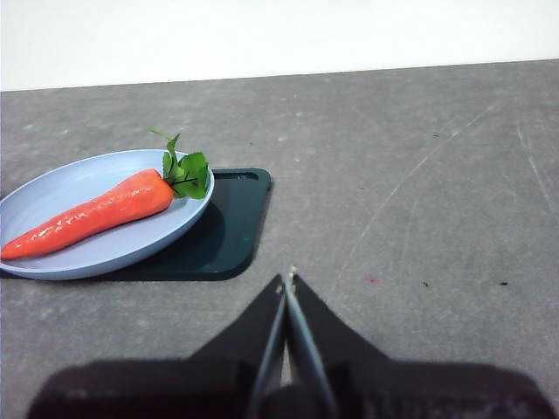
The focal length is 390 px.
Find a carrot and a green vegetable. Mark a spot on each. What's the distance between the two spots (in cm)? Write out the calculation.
Carrot: pixel (144, 194), depth: about 34.7 cm
Green vegetable: pixel (185, 174), depth: about 36.9 cm
Gap in the image plane: about 3.6 cm
Depth gap = 36.9 - 34.7 = 2.2 cm
Total distance = sqrt(gap in the image plane^2 + depth gap^2) = sqrt(3.6^2 + 2.2^2) = 4.2 cm
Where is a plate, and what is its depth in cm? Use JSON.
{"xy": [76, 182], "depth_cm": 41.3}
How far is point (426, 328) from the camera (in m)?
0.25
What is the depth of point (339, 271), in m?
0.30
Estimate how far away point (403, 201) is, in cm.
37.0
